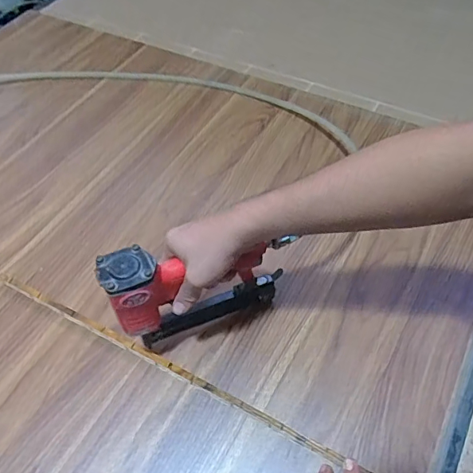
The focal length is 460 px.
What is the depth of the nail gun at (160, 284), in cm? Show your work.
Edge pixels: (111, 308), (264, 249)
Physical size ~ 21.0 cm
Size in pixels = sqrt((264 - 111)**2 + (308 - 249)**2) = 164 px
Depth = focal length * physical size / size in pixels = 460 * 21.0 / 164 = 58.9 cm
